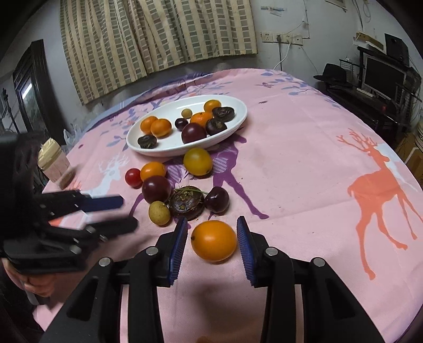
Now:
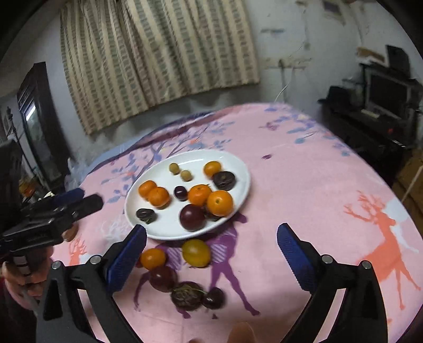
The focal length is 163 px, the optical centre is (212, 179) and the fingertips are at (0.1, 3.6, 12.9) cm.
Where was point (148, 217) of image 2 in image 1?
[150, 141]
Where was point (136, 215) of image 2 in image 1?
[137, 142]
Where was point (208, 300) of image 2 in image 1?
[211, 199]
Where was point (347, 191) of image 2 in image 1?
[338, 127]
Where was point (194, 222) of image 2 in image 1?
[196, 137]
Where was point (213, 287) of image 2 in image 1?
[215, 187]
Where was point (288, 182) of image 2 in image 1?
[283, 118]
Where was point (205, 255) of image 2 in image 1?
[207, 161]
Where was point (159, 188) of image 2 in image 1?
[161, 119]
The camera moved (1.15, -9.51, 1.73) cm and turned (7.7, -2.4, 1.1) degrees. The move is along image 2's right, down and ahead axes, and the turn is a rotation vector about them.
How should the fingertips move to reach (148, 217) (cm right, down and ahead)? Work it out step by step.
In image 1: (150, 141)
Lens distortion: too large to triangulate
Depth ≈ 26.8 cm
Right of the camera ≈ -11.3 cm
Down from the camera ≈ 6.6 cm
Offset = (right, down, depth) - fingertips = (-11.3, 6.6, 26.8) - (0.1, 3.6, 12.9) = (-11.4, 3.0, 13.9) cm
If I closed now, would that point be between the fingertips? no
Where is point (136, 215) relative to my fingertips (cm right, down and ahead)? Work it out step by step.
In image 1: (137, 142)
Lens distortion: too large to triangulate
Depth ≈ 27.1 cm
Right of the camera ≈ -14.1 cm
Down from the camera ≈ 6.6 cm
Offset = (right, down, depth) - fingertips = (-14.1, 6.6, 27.1) - (0.1, 3.6, 12.9) = (-14.2, 3.0, 14.2) cm
If I closed now, would that point be between the fingertips? no
